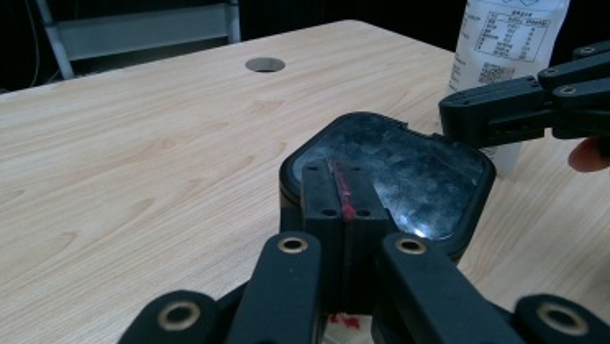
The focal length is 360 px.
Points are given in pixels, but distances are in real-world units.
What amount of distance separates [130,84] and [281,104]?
16.6 cm

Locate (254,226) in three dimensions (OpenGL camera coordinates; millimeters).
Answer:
(-33, -36, -231)

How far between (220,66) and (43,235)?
11.02 inches

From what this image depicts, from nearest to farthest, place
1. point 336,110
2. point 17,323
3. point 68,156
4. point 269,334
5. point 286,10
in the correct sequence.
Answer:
point 269,334 → point 17,323 → point 68,156 → point 336,110 → point 286,10

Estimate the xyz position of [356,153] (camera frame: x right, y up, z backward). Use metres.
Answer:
(0.021, 0.008, -0.149)

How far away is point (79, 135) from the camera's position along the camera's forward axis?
0.298 metres

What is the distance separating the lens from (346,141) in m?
0.155

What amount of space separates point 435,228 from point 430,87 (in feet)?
1.142

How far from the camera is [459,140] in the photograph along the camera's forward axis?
0.161 metres

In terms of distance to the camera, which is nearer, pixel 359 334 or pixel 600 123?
pixel 600 123

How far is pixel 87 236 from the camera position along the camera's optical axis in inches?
8.44

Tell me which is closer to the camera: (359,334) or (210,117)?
(359,334)

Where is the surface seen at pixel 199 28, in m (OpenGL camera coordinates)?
(-0.482, 0.653, -1.599)

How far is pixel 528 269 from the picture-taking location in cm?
21.7

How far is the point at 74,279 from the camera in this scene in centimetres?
19.1

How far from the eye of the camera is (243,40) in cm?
169.9

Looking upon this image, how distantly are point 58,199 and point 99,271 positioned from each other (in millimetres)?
77

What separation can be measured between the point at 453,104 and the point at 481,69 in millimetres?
127

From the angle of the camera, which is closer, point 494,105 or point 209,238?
point 494,105

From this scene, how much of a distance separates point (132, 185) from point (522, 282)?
0.260 metres

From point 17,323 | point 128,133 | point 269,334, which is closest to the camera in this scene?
point 269,334

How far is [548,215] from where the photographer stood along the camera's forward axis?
0.255 metres

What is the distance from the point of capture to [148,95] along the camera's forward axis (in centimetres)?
36.0
